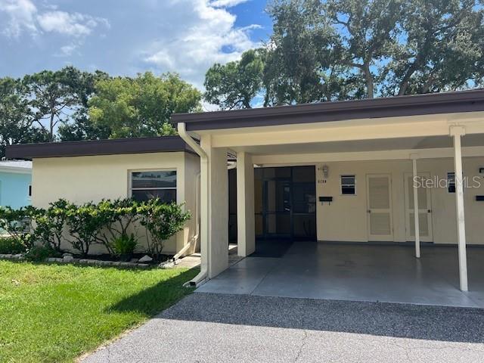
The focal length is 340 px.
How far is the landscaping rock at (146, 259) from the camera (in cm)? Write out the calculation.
Endpoints: (138, 260), (152, 260)
Real size ≈ 33.2 cm
Apparent size = 152 - 138 = 14 px
Distance from the camera = focal length * real size / apparent size = 340 * 33.2 / 14 = 806.3 cm
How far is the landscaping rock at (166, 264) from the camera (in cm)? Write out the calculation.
Endpoints: (158, 267), (174, 263)
Real size ≈ 36.4 cm
Apparent size = sqrt((174 - 158)^2 + (267 - 263)^2) = 16 px
Distance from the camera = focal length * real size / apparent size = 340 * 36.4 / 16 = 773.5 cm
